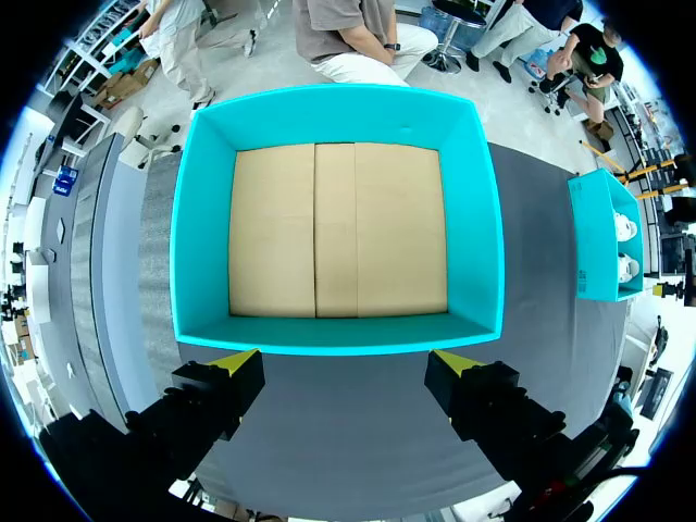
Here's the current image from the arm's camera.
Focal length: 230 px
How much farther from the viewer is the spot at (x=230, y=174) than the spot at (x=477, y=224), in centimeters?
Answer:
~8.0 cm
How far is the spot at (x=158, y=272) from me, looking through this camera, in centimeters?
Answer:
~34.9 cm
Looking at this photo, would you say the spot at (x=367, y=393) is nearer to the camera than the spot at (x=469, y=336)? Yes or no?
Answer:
no
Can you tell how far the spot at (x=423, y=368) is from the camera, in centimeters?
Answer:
~34.6 cm
